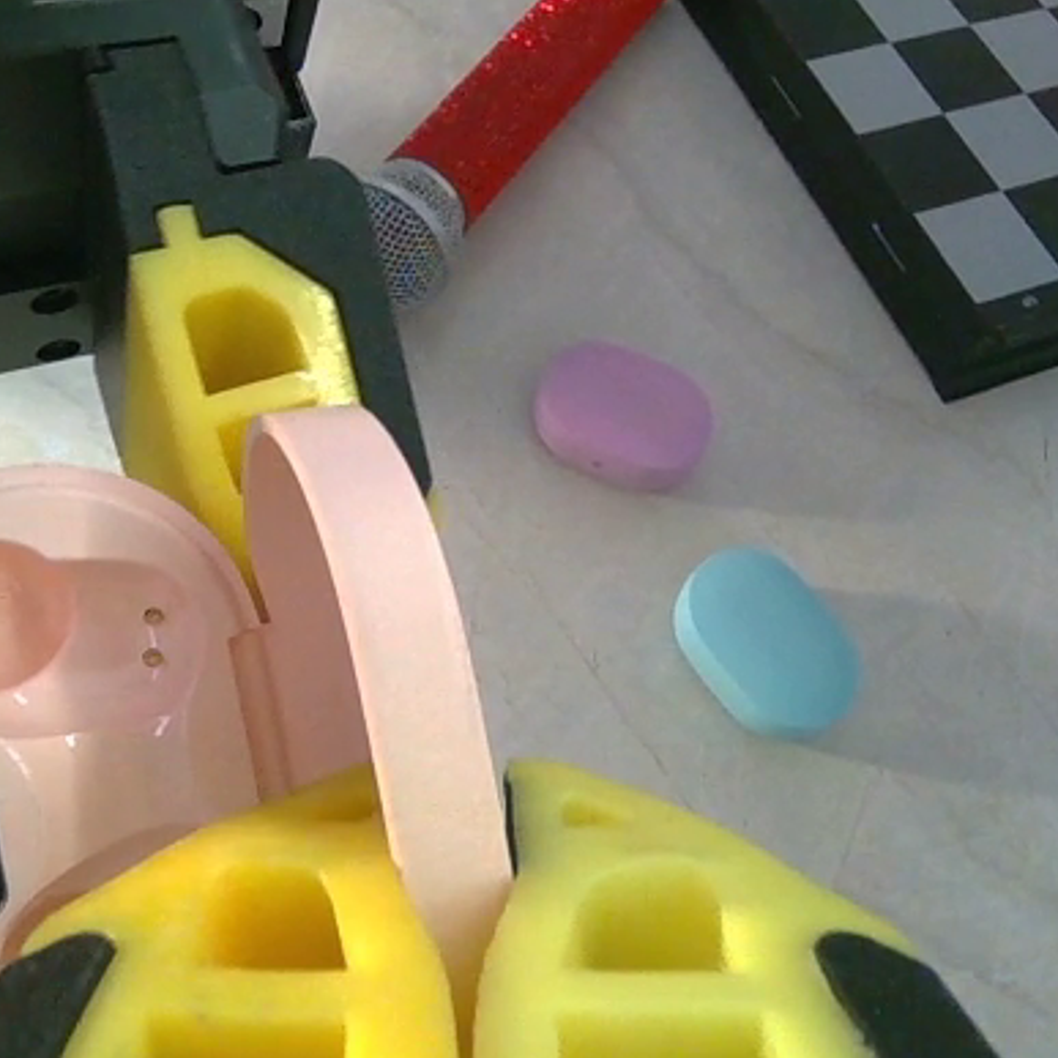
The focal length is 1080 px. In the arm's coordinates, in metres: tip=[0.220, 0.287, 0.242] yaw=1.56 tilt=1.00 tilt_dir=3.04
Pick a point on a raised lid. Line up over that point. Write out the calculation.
Raised lid: pixel (364, 632)
Spot straight below the gripper: (463, 821)
Offset right in the image ≈ -0.010 m
Offset up in the image ≈ 0.007 m
Image right, in the arm's axes = (cos(yaw), sin(yaw)) = (cos(1.56), sin(1.56)) = (0.011, 1.000)
Image up, in the arm's axes = (-sin(yaw), cos(yaw)) = (-1.000, 0.011)
Move = offset right × image right + offset up × image up = -0.010 × (0.011, 1.000) + 0.007 × (-1.000, 0.011) = (-0.007, -0.010) m
Target = tip + move = (0.220, 0.287) + (-0.007, -0.010) = (0.213, 0.277) m
Distance to move = √((-0.007)² + (-0.010)²) = 0.012 m
Lined up to begin with (within 0.02 m)? 0.012 < 0.02, so yes
